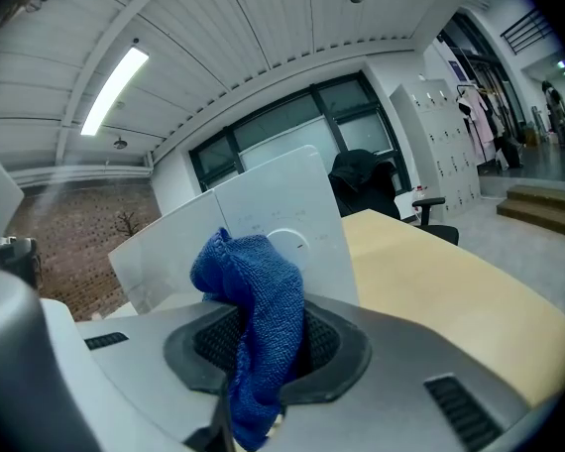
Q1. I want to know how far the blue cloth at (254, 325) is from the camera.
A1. 7 cm

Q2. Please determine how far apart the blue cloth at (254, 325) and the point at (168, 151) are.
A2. 356 cm

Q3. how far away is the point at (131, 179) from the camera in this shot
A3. 216 cm

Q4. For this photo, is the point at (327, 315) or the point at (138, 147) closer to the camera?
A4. the point at (327, 315)

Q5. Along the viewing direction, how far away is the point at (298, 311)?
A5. 7 cm

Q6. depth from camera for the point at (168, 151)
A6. 232 cm

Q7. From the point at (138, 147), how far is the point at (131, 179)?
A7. 73 cm

